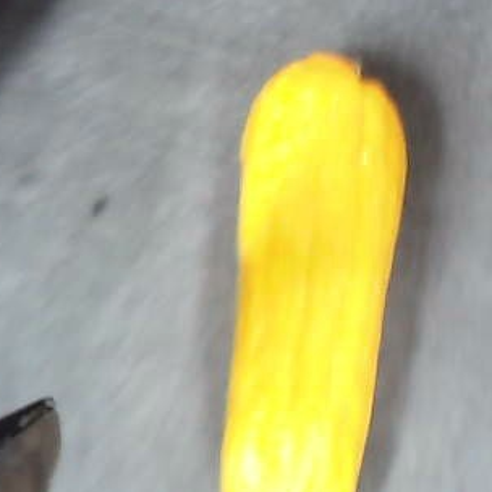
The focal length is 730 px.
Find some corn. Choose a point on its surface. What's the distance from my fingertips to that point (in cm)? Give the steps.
Where the fingertips would meet: at (324, 420), depth: about 13.4 cm
Corn: at (306, 322), depth: about 17.2 cm
Ahead = object depth - fingertip depth = 17.2 - 13.4 = 3.8 cm
Right of the fingertips: about -0.4 cm
Down from the fingertips: about -1.6 cm
Total distance = sqrt(ahead^2 + right^2 + down^2) = sqrt(3.8^2 + (-0.4)^2 + (-1.6)^2) = 4.1 cm
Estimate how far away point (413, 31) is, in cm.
20.7
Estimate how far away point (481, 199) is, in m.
0.20
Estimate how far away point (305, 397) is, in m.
0.17
